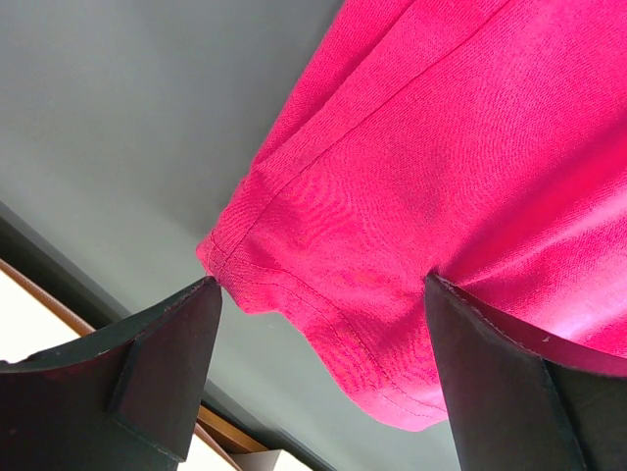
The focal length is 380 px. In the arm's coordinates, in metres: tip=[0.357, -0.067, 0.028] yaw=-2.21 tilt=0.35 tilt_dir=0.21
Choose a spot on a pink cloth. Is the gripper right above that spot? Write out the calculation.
Pink cloth: at (447, 137)
Going straight down, the gripper lands at: (320, 285)
Offset right in the image ≈ 0.037 m
Offset up in the image ≈ 0.062 m
Image right, in the arm's axes = (cos(yaw), sin(yaw)) = (cos(-2.21), sin(-2.21)) = (-0.597, -0.803)
Image up, in the arm's axes = (-sin(yaw), cos(yaw)) = (0.803, -0.597)
Move = offset right × image right + offset up × image up = 0.037 × (-0.597, -0.803) + 0.062 × (0.803, -0.597) = (0.028, -0.067) m
Target = tip + move = (0.357, -0.067) + (0.028, -0.067) = (0.385, -0.134) m
Distance to move = √(0.028² + (-0.067)²) = 0.073 m
Lined up (within 0.02 m)? 0.073 ≥ 0.02, so no
